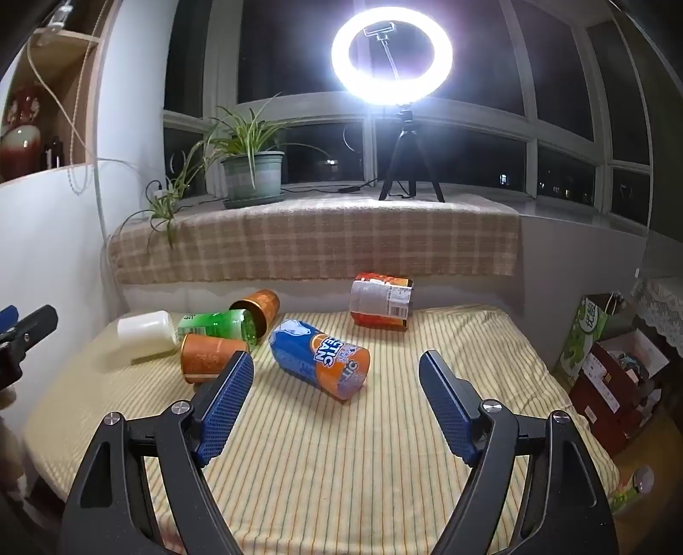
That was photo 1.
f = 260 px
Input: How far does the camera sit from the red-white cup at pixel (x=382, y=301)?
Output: 39.3 centimeters
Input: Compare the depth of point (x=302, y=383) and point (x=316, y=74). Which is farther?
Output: Point (x=316, y=74)
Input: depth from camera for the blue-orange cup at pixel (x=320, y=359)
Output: 28.1 centimeters
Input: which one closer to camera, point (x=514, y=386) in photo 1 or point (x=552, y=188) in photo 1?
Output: Point (x=514, y=386) in photo 1
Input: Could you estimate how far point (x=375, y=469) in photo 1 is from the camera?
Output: 20.0 centimeters
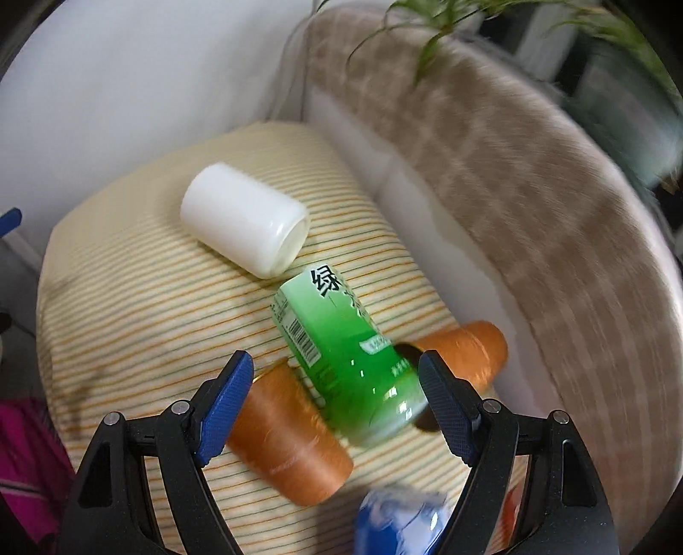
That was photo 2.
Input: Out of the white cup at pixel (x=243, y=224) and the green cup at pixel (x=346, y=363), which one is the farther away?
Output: The white cup
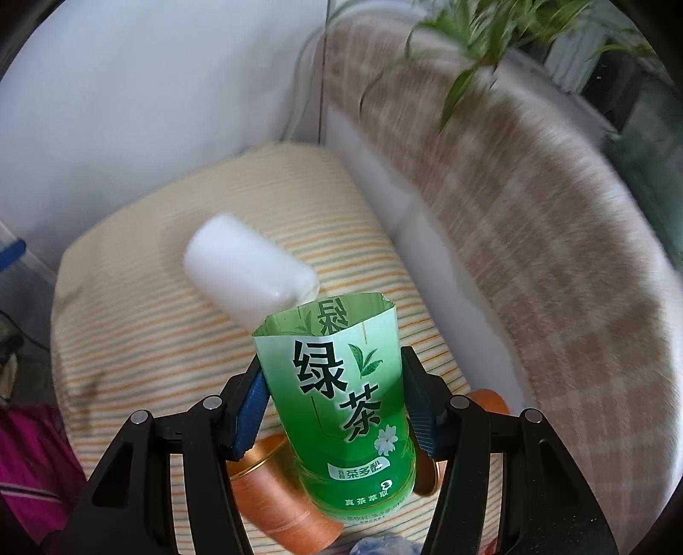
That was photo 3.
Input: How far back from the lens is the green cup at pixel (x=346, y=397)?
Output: 8.2 centimeters
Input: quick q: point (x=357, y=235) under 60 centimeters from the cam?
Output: Yes
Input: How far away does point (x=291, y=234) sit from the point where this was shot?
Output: 27.1 centimeters
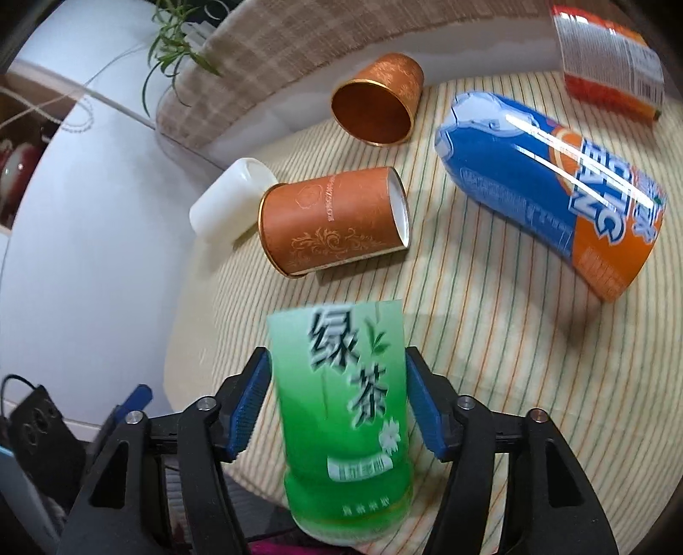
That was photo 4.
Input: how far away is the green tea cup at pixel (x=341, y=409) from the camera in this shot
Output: 9.0 centimeters
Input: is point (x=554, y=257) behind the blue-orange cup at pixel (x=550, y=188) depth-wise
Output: Yes
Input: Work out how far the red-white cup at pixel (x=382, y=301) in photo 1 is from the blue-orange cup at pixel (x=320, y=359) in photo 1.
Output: 15.2 centimeters
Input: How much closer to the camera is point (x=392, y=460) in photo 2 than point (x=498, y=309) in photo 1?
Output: 27.9 centimeters
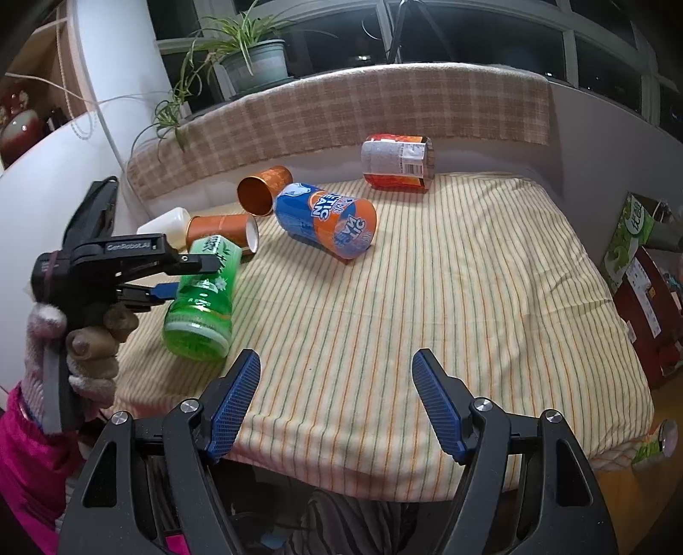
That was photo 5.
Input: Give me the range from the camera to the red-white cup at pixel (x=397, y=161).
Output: 32.2 centimeters
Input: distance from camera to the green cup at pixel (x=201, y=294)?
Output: 19.9 centimeters
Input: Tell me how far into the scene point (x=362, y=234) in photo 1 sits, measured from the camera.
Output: 44.1 centimeters
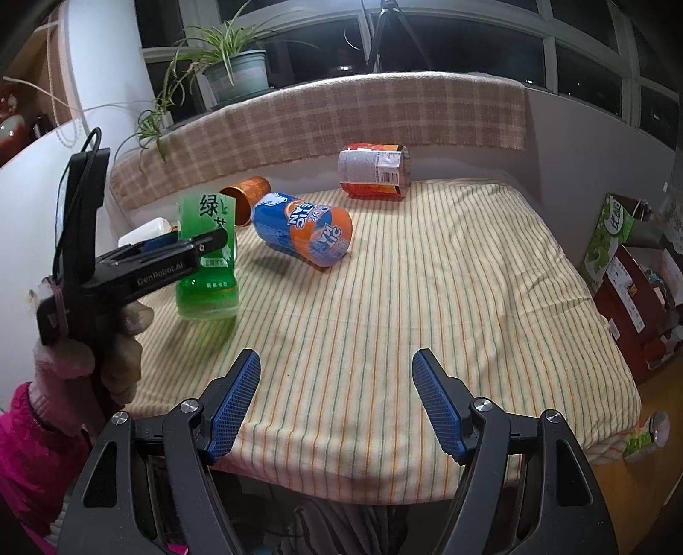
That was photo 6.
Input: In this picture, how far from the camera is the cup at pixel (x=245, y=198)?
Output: 40.0 centimeters
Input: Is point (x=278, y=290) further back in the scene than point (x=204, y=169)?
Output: No
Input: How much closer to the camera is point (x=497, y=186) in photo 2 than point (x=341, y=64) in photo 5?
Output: 67.3 centimeters
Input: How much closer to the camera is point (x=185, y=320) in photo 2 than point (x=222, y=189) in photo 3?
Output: 10.0 centimeters
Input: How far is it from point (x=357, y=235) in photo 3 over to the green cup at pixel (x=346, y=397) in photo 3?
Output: 21.6 centimeters
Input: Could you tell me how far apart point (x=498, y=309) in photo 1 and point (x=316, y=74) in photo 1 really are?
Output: 117.4 centimeters
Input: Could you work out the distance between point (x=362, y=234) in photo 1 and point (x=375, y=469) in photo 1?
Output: 35.3 centimeters
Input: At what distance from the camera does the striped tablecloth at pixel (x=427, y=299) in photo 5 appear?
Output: 22.5 centimeters
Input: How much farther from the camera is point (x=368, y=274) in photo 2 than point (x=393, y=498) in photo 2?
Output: 12.2 centimeters
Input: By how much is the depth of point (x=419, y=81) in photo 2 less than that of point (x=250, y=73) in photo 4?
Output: 7.1 centimeters
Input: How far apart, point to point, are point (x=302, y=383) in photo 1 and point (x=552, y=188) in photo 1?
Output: 159.1 centimeters
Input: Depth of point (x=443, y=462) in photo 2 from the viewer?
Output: 17.1 centimeters
